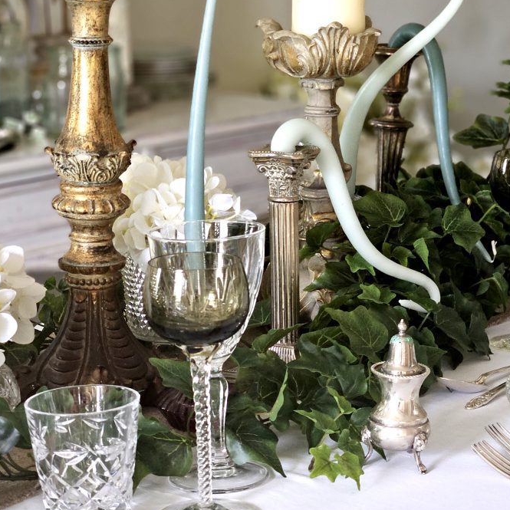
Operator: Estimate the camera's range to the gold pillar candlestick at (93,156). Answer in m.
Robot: Approx. 1.22 metres.
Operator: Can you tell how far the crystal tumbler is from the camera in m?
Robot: Approx. 1.07 metres.
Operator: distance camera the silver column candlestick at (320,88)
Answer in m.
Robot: Approx. 1.37 metres.
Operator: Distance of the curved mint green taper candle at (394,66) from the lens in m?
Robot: Approx. 1.40 metres.
